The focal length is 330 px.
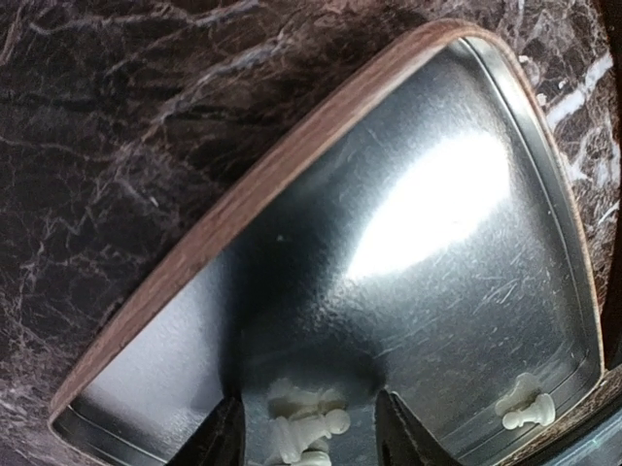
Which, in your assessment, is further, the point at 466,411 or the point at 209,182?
the point at 466,411

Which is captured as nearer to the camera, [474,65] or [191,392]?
[474,65]

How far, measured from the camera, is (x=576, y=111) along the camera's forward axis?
0.215ft

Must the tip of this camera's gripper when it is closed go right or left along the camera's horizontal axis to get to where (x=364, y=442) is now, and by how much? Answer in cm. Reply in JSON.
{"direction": "right", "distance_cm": 2.2}

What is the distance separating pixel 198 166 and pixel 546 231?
0.311 ft

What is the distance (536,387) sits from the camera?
4.48 inches

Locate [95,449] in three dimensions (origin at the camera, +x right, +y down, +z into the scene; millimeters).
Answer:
(-89, 93, 103)

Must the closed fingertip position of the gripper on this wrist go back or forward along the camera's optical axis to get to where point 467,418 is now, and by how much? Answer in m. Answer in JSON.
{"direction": "forward", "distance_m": 0.023}

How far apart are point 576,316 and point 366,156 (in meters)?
0.11

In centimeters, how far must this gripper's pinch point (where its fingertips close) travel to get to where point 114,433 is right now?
8.0

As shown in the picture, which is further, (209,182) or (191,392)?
(191,392)

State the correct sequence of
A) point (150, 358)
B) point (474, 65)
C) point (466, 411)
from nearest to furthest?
point (474, 65)
point (150, 358)
point (466, 411)

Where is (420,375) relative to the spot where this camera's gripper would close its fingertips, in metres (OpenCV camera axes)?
(0.036, -0.008, 0.005)

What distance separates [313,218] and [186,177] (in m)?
0.03

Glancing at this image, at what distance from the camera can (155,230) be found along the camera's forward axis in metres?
0.07

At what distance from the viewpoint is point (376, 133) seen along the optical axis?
0.07m

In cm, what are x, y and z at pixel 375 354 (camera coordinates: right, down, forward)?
(2.1, 3.5, 9.1)

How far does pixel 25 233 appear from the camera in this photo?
2.62 inches

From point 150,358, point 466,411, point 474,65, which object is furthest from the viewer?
point 466,411

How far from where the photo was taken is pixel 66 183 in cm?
6.3

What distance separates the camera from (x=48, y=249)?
0.07 m

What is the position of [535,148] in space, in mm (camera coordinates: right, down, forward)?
(60, -22, 69)

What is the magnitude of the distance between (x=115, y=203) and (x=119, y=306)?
2.9 centimetres

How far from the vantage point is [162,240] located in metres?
0.07

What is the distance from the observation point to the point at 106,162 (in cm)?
6.3

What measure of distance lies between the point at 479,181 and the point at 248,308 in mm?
64

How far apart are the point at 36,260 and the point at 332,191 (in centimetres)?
8.0
